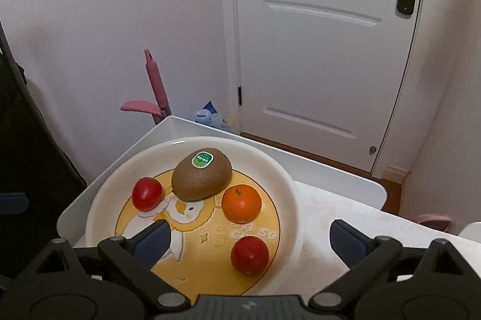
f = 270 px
> Across, is the orange located at 241,204 bigger than 0.08 meters? Write 1 for yes and 0 for no.
0
> Give the depth of the orange located at 241,204 relative to the camera. No need to be exact. Tell me briefly.
Roughly 0.24 meters from the viewpoint.
> Calculate the distance from the orange located at 241,204 to the bowl located at 196,263. No need to be exact. Tell me briefly.
Around 0.07 meters, point to point.
